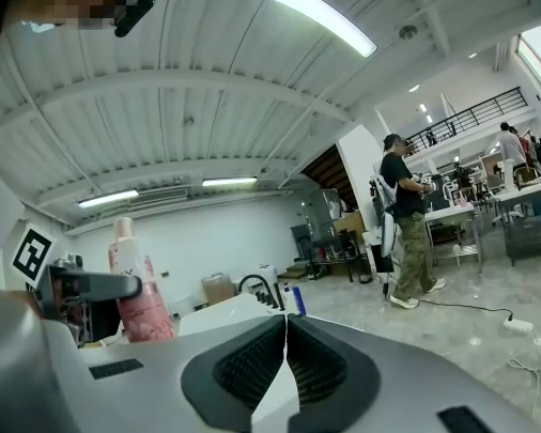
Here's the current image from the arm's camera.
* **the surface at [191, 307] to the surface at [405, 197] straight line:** 412 cm
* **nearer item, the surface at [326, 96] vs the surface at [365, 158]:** the surface at [326, 96]
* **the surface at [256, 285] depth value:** 427 cm
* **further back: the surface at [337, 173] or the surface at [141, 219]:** the surface at [337, 173]
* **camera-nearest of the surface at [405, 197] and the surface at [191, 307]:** the surface at [405, 197]
